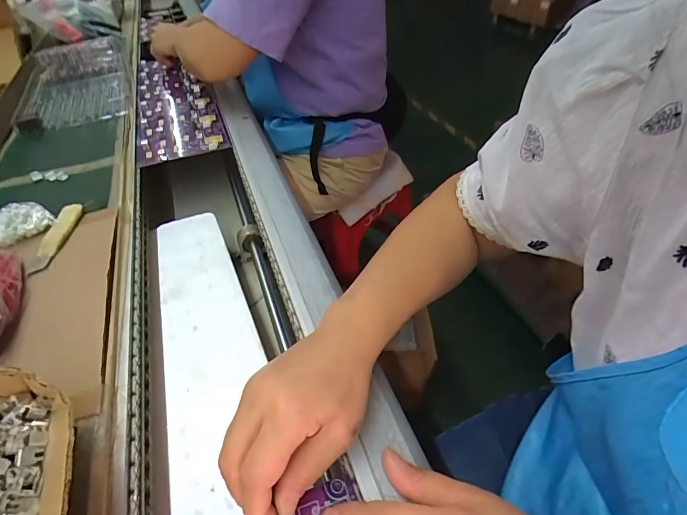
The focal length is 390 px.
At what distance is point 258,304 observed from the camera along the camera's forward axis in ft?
1.696

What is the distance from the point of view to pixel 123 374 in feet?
1.080

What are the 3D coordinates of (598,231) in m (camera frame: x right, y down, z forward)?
(0.162, -0.017, 0.255)

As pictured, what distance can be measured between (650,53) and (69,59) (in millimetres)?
1112

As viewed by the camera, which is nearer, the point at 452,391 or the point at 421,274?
the point at 421,274

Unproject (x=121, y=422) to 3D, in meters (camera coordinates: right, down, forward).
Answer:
(-0.170, 0.126, 0.298)

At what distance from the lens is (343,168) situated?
86.1 centimetres

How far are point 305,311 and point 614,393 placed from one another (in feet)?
0.782

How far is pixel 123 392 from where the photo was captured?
31.7cm

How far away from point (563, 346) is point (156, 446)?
1065mm

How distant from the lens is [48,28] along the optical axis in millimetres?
1176

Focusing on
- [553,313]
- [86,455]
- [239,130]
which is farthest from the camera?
[553,313]

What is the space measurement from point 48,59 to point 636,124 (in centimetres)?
112.1

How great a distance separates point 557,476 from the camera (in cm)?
37.1

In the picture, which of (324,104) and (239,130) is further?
(324,104)

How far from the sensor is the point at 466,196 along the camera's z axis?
35.5 centimetres

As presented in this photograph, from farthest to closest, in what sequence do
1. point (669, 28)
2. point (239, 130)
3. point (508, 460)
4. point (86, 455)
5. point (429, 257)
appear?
point (239, 130) > point (508, 460) > point (429, 257) > point (86, 455) > point (669, 28)

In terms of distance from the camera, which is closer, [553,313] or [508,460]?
[508,460]

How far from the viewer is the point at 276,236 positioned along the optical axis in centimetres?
43.9

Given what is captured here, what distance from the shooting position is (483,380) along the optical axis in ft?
3.895

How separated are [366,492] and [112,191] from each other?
47.9 cm

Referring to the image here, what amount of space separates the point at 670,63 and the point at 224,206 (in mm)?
607

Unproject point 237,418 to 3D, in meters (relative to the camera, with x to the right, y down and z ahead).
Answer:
(-0.065, 0.098, 0.239)
